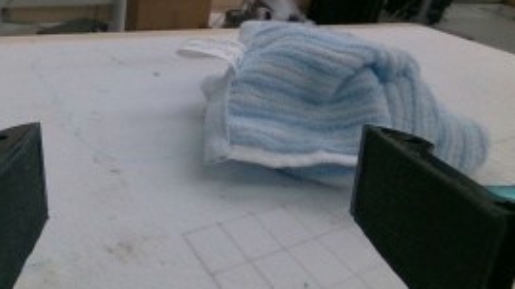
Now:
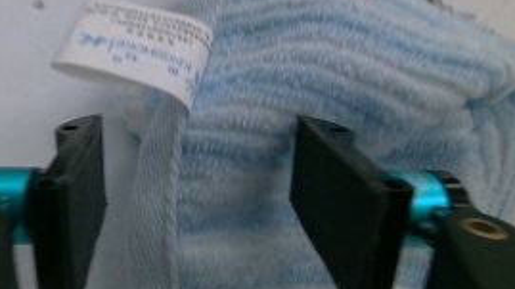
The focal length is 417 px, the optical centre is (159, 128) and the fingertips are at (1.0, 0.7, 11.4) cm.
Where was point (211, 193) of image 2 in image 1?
[244, 98]
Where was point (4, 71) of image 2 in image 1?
[139, 95]
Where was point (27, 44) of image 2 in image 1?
[150, 87]
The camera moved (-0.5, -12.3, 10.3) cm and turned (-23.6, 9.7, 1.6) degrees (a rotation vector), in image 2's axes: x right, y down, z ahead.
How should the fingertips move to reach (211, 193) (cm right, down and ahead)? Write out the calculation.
Match in image 1: (244, 98)
Lens distortion: small
Without the rotation = (244, 98) rotated by (23.6, -9.7, -1.6) degrees = (174, -90)
Parallax in y = -90 - 193 = -283 px
Pixels from centre = -90 - 128 = -218 px
Depth = (focal length * move down - pixels from centre * move ahead) / parallax = (417 * (-12.3) - (-218) * 10.3) / (-283) = (-5129.1 - (-2245.4)) / (-283) = -2883.7 / (-283) = 10.2 cm
Right of the camera = (x - centre x) * depth / focal length = (211 - 159) * 10.2 / 417 = 1.3 cm
Down from the camera = (y - centre y) * depth / focal length = (193 - 128) * 10.2 / 417 = 1.6 cm
From the fingertips = (right, down, depth) - fingertips = (1.3, 1.6, 10.2) - (1.0, 0.7, 11.4) = (0.3, 0.9, -1.2) cm
Between the fingers? yes
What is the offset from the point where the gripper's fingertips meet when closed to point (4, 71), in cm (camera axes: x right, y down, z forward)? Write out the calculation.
Match in image 1: (139, 95)
Lens distortion: small
Without the rotation = (139, 95) rotated by (23.6, -9.7, -1.6) degrees = (55, -97)
Parallax in y = -97 - 71 = -168 px
Pixels from centre = -97 - 128 = -225 px
Depth = (focal length * move down - pixels from centre * move ahead) / parallax = (417 * (-12.3) - (-225) * 10.3) / (-168) = (-5129.1 - (-2317.5)) / (-168) = -2811.6 / (-168) = 16.7 cm
Right of the camera = (x - centre x) * depth / focal length = (4 - 159) * 16.7 / 417 = -6.2 cm
Down from the camera = (y - centre y) * depth / focal length = (71 - 128) * 16.7 / 417 = -2.3 cm
From the fingertips = (right, down, depth) - fingertips = (-6.2, -2.3, 16.7) - (1.0, 0.7, 11.4) = (-7.2, -3.0, 5.3) cm
Between the fingers? no
